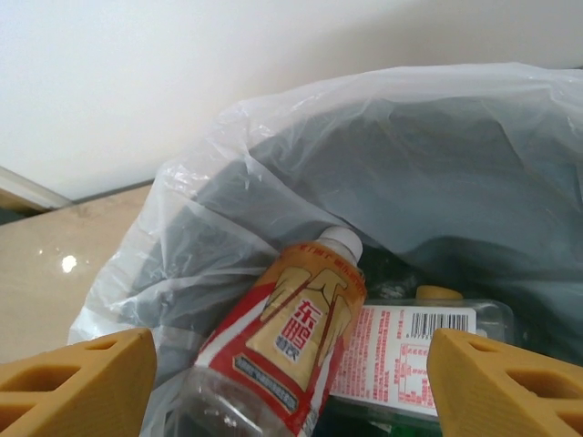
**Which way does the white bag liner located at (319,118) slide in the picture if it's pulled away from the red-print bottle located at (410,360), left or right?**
left

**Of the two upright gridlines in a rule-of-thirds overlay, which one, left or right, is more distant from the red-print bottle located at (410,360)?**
left

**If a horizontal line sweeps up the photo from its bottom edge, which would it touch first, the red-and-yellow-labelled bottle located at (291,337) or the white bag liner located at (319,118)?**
the red-and-yellow-labelled bottle

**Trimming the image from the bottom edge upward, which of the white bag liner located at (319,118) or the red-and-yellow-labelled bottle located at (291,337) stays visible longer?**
the white bag liner

